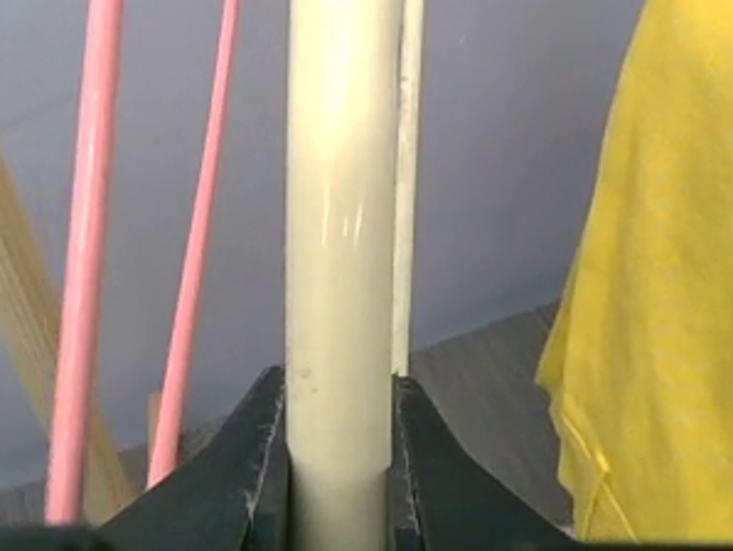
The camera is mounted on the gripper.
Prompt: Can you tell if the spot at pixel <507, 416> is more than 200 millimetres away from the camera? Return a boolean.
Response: True

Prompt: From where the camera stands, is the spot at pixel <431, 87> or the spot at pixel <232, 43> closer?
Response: spot at pixel <232, 43>

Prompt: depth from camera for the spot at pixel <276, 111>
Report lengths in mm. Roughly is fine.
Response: 454

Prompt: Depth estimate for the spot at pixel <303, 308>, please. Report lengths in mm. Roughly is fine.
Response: 103

